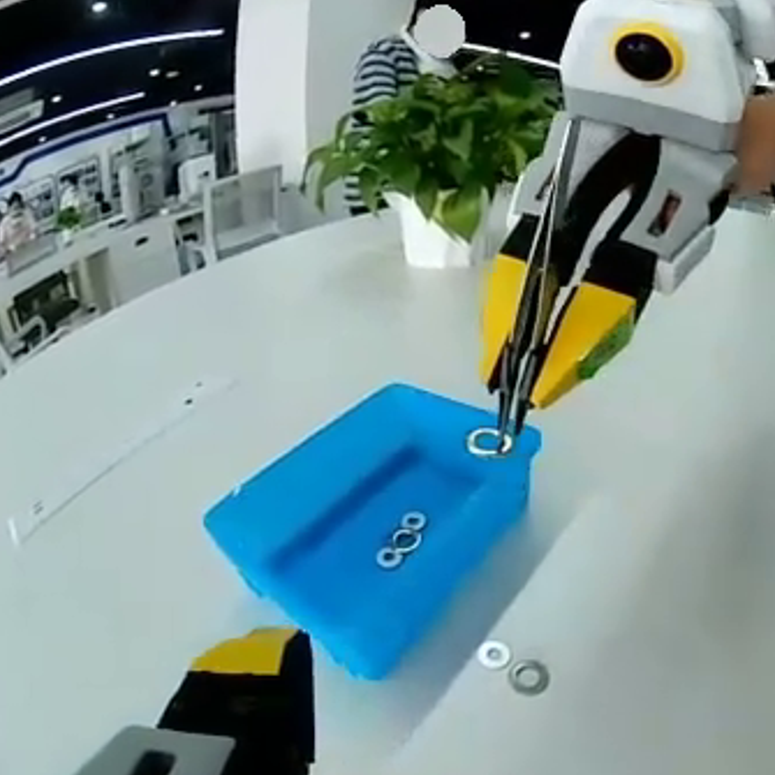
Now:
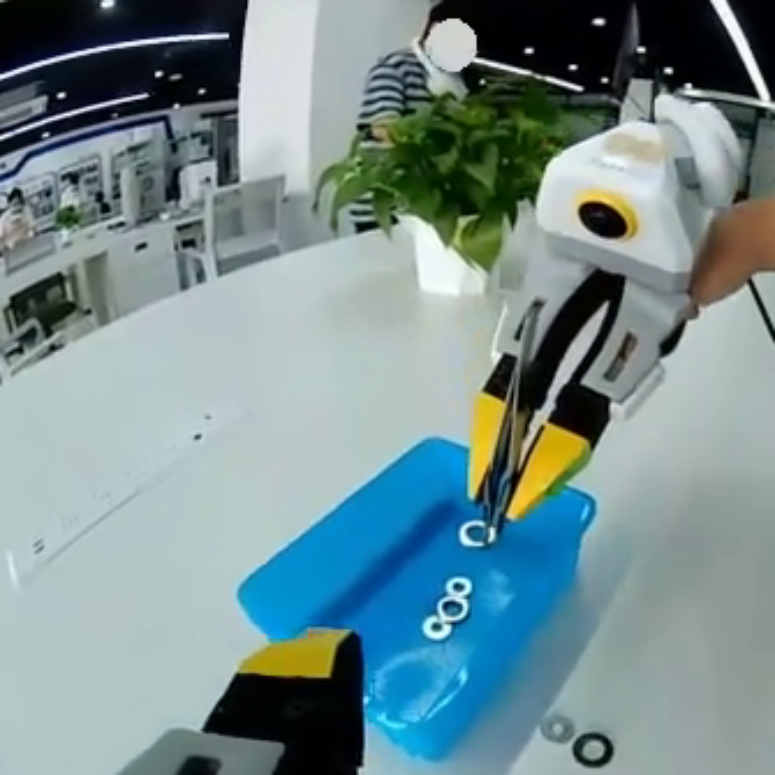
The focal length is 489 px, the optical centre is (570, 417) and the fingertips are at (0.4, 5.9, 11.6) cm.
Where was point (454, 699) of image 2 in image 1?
[397, 623]
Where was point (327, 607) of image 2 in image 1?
[291, 540]
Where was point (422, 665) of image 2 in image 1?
[371, 592]
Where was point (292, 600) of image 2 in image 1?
[259, 530]
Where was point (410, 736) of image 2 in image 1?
[353, 657]
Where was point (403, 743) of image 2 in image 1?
[345, 663]
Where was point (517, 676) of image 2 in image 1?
[458, 601]
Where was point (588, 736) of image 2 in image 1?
[525, 663]
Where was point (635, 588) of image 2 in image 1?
[586, 526]
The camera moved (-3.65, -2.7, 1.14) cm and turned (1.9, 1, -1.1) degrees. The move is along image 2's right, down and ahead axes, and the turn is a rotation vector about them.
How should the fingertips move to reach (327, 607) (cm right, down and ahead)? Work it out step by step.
In image 1: (291, 540)
Lens distortion: too large to triangulate
Estimated depth ~ 23.6 cm
Right of the camera ~ -13.7 cm
Down from the camera ~ 10.7 cm
Offset = (right, down, depth) - fingertips = (-13.7, 10.7, 23.6) - (0.4, 5.9, 11.6) = (-14.1, 4.8, 12.0) cm
Is that point where the fingertips would close? no
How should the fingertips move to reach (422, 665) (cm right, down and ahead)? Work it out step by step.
In image 1: (371, 592)
Lens distortion: noticeable, but triangulation still works here
Corrected for the turn = (371, 592) rotated by (-1.9, -1, 1.1) degrees = (355, 608)
Parallax in x = 355 - 422 = -67 px
Pixels from centre = 355 - 570 = -215 px
Depth = (focal length * move right - pixels from centre * move ahead) / parallax = (489 * (-3.65) - (-215) * 1.14) / (-67) = (-1784.85 - (-245.1)) / (-67) = -1539.75 / (-67) = 23.0 cm
Right of the camera ~ -8.0 cm
Down from the camera ~ 13.3 cm
Offset = (right, down, depth) - fingertips = (-8.0, 13.3, 23.0) - (0.4, 5.9, 11.6) = (-8.4, 7.4, 11.4) cm
Is that point where the fingertips would close? no
